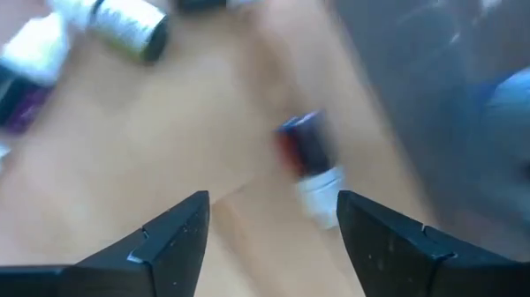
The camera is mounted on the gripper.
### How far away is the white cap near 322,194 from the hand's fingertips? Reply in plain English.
About 24 millimetres.

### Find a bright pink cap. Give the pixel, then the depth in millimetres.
I can't see the bright pink cap here.

